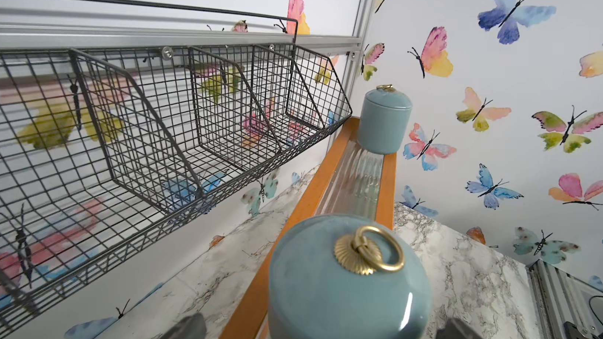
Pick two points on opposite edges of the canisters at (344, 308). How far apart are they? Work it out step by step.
Actual span ≈ 7.2 cm
Opposite edges: (268, 308), (431, 308)
Span in the image = 431 − 268 = 163 px
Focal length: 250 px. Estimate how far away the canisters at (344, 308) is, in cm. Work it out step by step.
Distance from the camera = focal length × actual span ÷ span in the image = 250 × 7.2 ÷ 163 = 11.0 cm
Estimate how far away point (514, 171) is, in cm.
70.1
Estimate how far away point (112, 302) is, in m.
0.38
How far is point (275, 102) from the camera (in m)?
0.53
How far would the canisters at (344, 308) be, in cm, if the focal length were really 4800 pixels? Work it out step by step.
Distance from the camera = focal length × actual span ÷ span in the image = 4800 × 7.2 ÷ 163 = 212.0 cm
